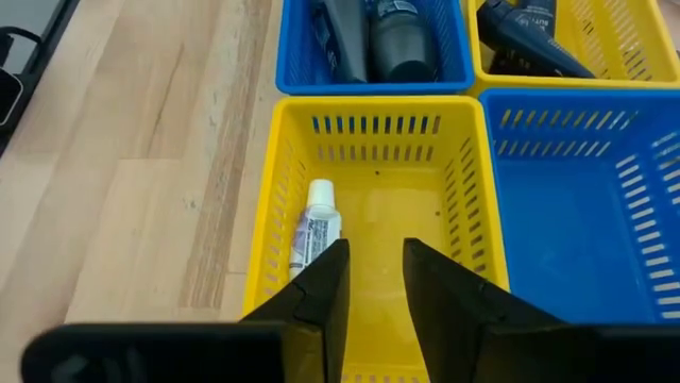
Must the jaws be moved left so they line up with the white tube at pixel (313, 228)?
Yes.
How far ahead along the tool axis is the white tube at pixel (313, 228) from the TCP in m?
0.076 metres.
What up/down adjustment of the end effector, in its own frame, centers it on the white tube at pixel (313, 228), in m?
Down by 0.029 metres.
